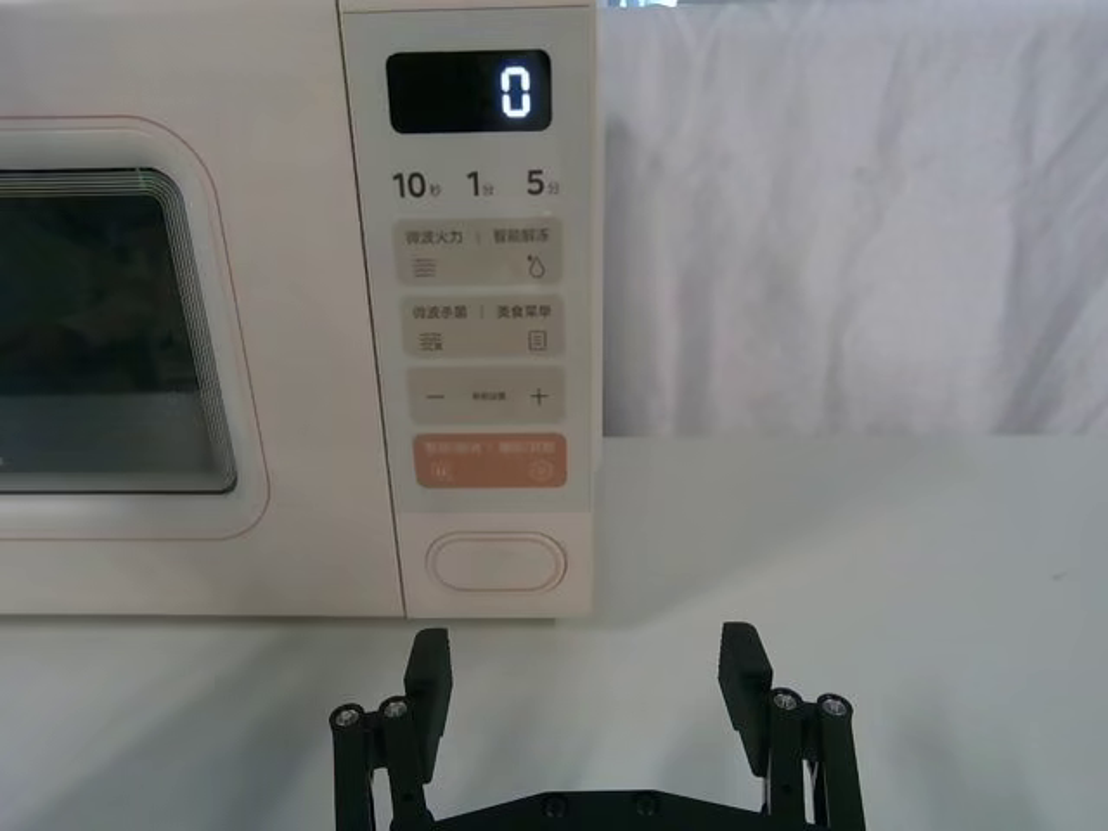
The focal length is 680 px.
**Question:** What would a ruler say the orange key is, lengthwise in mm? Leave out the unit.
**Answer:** 59

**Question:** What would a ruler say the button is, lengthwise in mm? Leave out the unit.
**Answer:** 57

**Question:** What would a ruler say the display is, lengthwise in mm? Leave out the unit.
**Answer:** 52

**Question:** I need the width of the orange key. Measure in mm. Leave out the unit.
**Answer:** 22

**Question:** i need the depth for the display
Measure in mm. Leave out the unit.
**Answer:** 216

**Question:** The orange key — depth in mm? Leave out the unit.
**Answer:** 264

